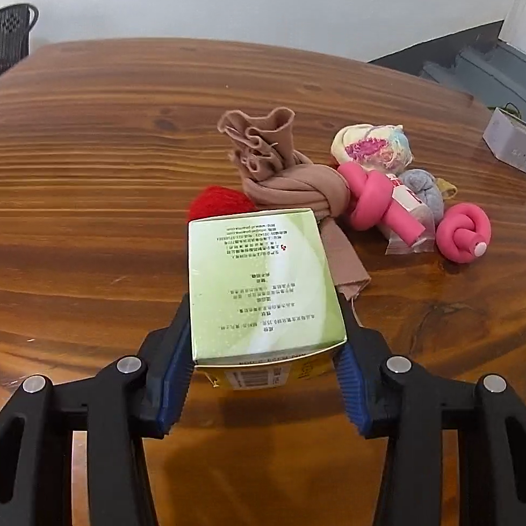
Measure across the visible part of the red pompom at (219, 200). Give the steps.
Physical size ≈ 3.2 cm
Endpoints: (190, 205), (246, 196)
Size in pixels = √((246 - 190)² + (205 - 196)²) = 57 px
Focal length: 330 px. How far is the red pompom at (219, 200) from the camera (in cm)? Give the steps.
Depth = focal length × physical size / size in pixels = 330 × 3.2 / 57 = 18.5 cm
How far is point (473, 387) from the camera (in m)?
0.07
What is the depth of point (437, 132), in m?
0.41
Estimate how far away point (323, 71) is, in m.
0.50
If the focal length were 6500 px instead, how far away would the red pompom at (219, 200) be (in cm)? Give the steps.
Depth = focal length × physical size / size in pixels = 6500 × 3.2 / 57 = 364.9 cm
